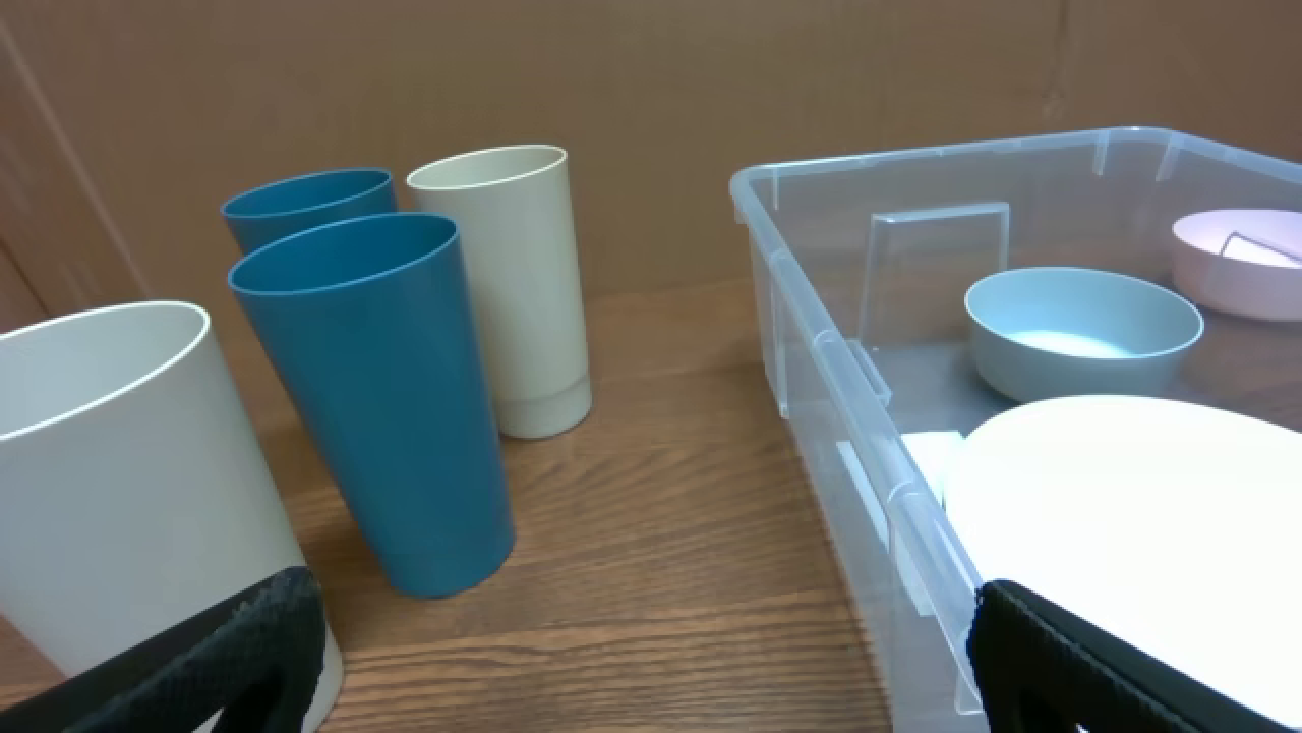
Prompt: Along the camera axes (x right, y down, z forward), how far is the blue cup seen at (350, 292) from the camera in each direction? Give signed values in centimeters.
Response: [-10.6, -2.7, 23.1]

